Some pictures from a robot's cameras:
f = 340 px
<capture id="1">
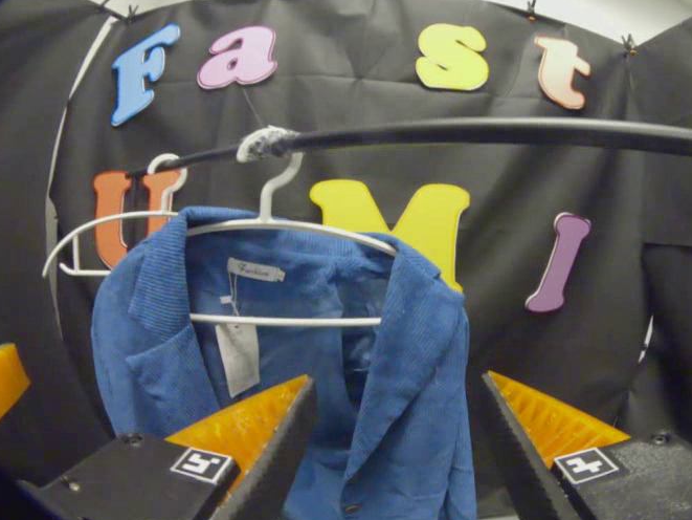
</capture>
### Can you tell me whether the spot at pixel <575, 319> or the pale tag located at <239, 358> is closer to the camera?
The pale tag located at <239, 358>

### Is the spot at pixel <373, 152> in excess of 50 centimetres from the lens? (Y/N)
Y

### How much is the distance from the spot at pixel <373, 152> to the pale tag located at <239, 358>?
About 56.0 centimetres

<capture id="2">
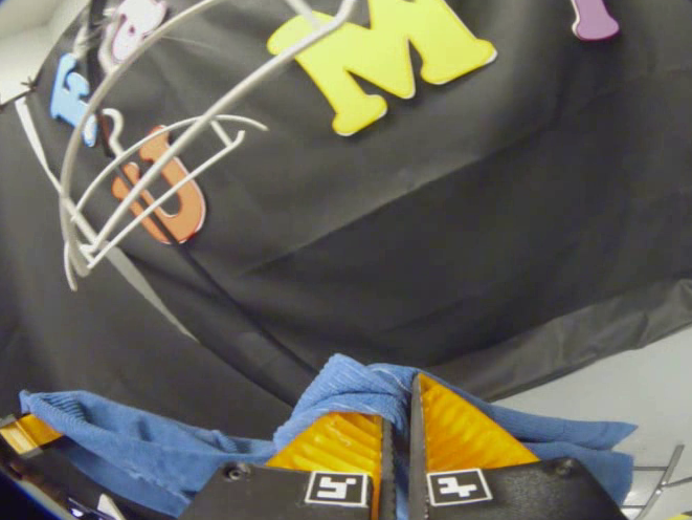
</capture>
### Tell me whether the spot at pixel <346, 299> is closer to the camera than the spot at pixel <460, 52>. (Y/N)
N

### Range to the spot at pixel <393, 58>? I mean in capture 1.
About 67.9 centimetres

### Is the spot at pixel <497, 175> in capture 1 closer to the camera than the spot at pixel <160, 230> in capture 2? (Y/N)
N

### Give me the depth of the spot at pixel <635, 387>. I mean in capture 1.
About 66.1 centimetres

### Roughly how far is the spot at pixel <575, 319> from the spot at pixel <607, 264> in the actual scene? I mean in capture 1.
About 19.5 centimetres

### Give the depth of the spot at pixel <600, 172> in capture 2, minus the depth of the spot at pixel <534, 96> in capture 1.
-11.3 centimetres

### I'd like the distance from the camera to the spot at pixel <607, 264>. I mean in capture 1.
About 70.5 centimetres

